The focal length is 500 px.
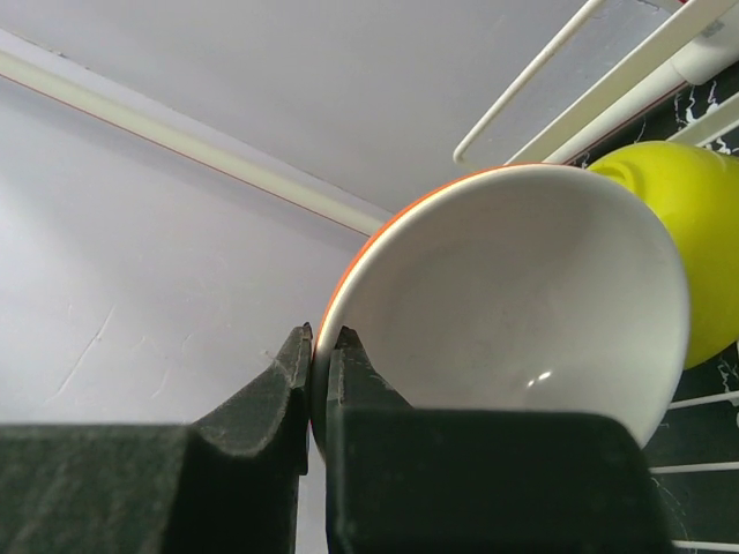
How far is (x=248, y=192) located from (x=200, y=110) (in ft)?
0.384

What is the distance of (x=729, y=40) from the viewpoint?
298 mm

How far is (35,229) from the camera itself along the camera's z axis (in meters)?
0.506

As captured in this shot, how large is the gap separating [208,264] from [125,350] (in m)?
0.129

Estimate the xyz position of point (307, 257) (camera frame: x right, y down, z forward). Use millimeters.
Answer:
(-77, -24, 623)

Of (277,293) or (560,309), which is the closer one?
(560,309)

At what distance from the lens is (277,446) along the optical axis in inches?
2.45

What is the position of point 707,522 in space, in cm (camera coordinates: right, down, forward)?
(14.8, 10.8, 22.2)

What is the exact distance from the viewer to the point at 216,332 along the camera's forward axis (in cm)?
54.7

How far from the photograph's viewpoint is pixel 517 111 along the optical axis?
0.507m

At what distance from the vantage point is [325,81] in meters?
0.536

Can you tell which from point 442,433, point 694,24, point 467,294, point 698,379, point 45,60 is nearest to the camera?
point 442,433

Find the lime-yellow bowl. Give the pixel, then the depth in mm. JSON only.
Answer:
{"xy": [721, 244], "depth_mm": 189}

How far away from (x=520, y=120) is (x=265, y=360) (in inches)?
14.67

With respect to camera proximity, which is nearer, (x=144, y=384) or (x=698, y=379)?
(x=698, y=379)

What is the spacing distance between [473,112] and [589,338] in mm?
407

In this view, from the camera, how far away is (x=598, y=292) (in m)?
0.156

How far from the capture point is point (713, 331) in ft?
0.641
